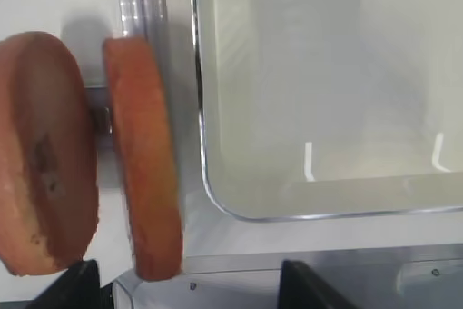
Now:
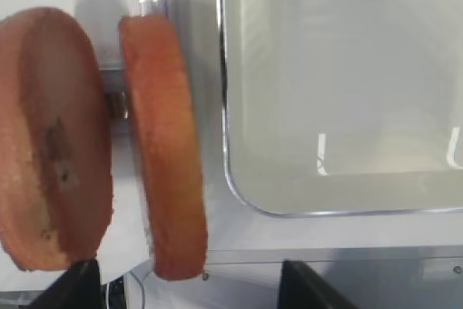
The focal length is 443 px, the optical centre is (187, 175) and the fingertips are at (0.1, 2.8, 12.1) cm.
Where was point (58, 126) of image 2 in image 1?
[46, 140]
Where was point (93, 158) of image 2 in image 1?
[79, 170]
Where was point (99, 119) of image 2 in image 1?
[84, 133]
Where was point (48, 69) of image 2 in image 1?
[37, 89]
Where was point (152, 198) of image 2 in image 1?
[132, 204]
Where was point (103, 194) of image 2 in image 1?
[89, 203]
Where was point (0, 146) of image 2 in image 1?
out of view
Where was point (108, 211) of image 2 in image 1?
[94, 219]
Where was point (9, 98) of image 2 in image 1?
[2, 116]
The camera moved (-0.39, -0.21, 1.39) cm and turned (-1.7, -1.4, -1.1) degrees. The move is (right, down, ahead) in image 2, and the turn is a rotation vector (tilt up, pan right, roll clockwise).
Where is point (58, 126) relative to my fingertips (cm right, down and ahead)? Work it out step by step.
In image 1: (46, 140)
Lens distortion: small
Without the rotation = (46, 140) rotated by (1.7, 1.4, 1.1) degrees = (58, 124)
Disparity in y = 124 - 126 = -2 px, too small to triangulate
Depth by eye ≈ 14.2 cm
Right of the camera = (x - centre x) * depth / focal length = (58 - 187) * 14.2 / 443 = -4.1 cm
Down from the camera = (y - centre y) * depth / focal length = (126 - 175) * 14.2 / 443 = -1.6 cm
From the fingertips = (right, down, depth) - fingertips = (-4.1, -1.6, 14.2) - (0.1, 2.8, 12.1) = (-4.2, -4.4, 2.1) cm
Is that point where the fingertips would close? no
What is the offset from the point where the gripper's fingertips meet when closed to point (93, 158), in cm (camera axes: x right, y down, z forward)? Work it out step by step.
In image 1: (79, 170)
Lens distortion: small
Without the rotation = (79, 170) rotated by (1.7, 1.4, 1.1) degrees = (91, 155)
Disparity in y = 155 - 158 = -3 px, too small to triangulate
Depth by eye ≈ 17.3 cm
Right of the camera = (x - centre x) * depth / focal length = (93 - 187) * 17.3 / 443 = -3.7 cm
Down from the camera = (y - centre y) * depth / focal length = (158 - 175) * 17.3 / 443 = -0.7 cm
From the fingertips = (right, down, depth) - fingertips = (-3.7, -0.7, 17.3) - (0.1, 2.8, 12.1) = (-3.8, -3.5, 5.2) cm
Is that point where the fingertips would close? no
